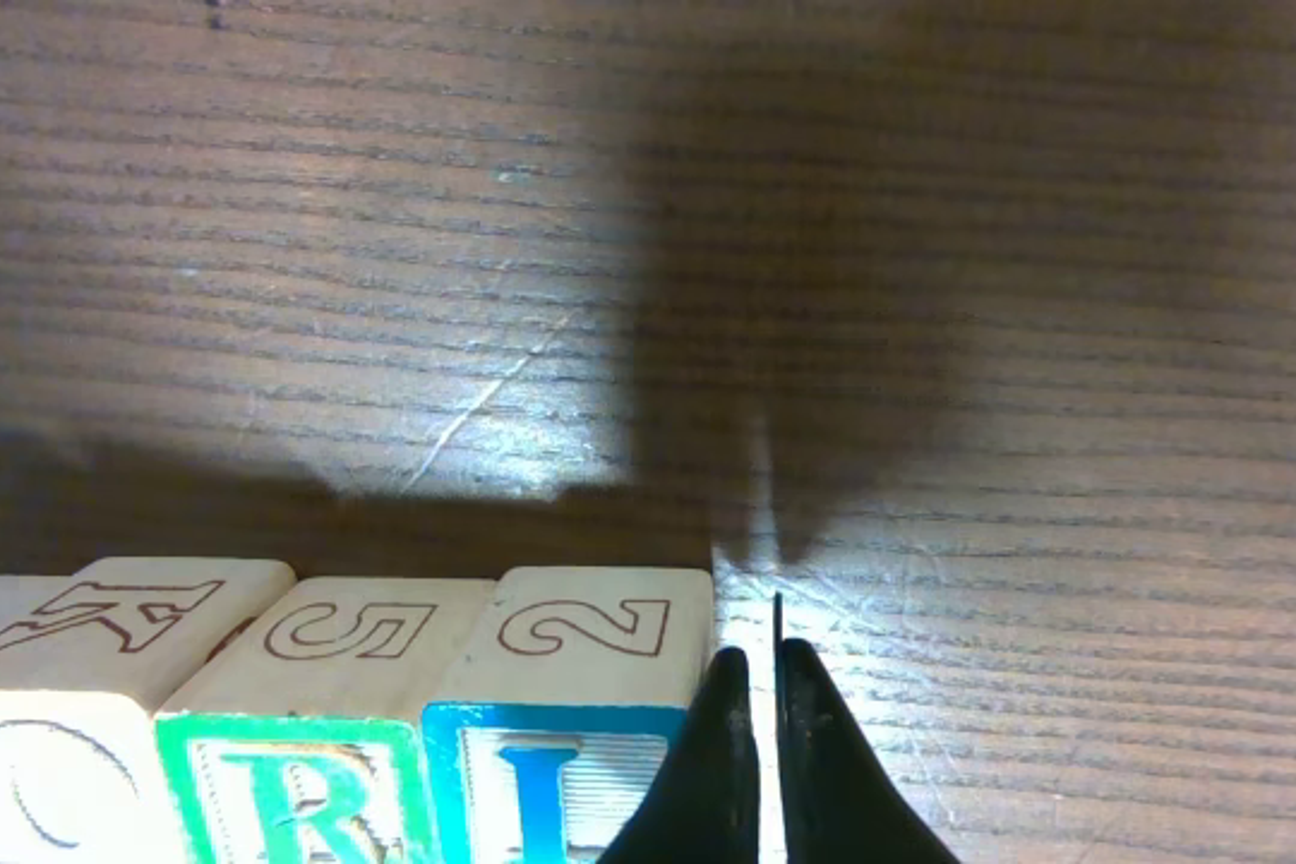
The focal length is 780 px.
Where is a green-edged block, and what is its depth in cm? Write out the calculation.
Location: (294, 788)
Endpoints: (171, 788), (426, 788)
Size in pixels = 426 − 171 = 255 px
True size ≈ 2.9 cm
Distance = focal length × true size ÷ size in pixels = 780 × 2.9 ÷ 255 = 8.9 cm
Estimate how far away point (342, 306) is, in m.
0.101
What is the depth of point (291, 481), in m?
0.109
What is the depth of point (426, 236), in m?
0.098
